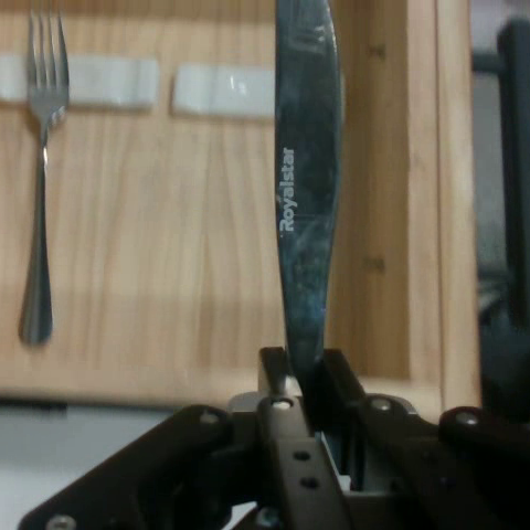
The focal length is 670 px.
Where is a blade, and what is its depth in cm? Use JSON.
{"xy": [307, 105], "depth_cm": 16.5}
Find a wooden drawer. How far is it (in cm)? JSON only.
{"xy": [165, 273], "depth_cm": 41.4}
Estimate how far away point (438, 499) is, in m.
0.100
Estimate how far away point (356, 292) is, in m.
0.400
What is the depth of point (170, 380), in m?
0.335
